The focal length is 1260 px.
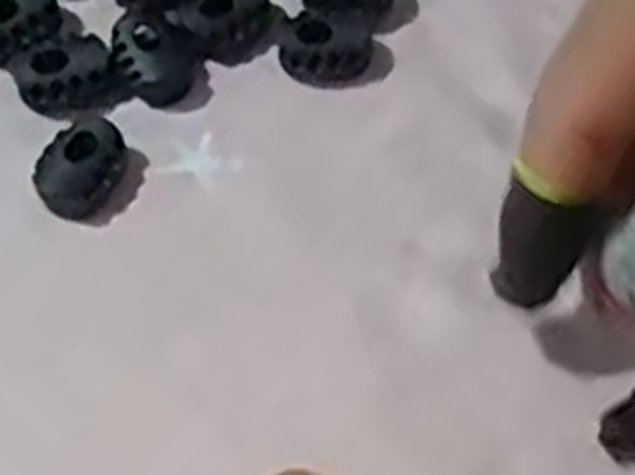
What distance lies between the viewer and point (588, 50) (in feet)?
0.695

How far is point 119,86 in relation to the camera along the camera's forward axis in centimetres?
28.6

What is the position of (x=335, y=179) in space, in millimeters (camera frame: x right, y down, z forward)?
(4, -13, 284)

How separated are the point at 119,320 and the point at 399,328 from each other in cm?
5.8

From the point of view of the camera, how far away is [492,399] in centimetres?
25.9

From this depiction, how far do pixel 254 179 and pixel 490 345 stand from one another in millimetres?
66

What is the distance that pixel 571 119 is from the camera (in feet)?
0.708

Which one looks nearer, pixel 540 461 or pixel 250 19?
pixel 540 461

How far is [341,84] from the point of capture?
0.294m

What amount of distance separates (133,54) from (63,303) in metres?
0.060

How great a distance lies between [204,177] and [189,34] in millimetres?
35

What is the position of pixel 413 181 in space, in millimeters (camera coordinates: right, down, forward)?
(22, -13, 281)

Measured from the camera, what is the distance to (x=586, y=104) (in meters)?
0.214

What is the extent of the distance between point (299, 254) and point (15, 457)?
0.071 m

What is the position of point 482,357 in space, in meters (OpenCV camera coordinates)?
(0.034, 0.025, 0.262)

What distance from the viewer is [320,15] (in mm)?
292

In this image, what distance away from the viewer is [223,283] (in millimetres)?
272

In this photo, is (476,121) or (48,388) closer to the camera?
(48,388)

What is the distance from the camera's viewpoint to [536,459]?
25.2cm

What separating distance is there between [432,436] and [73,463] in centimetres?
7.1
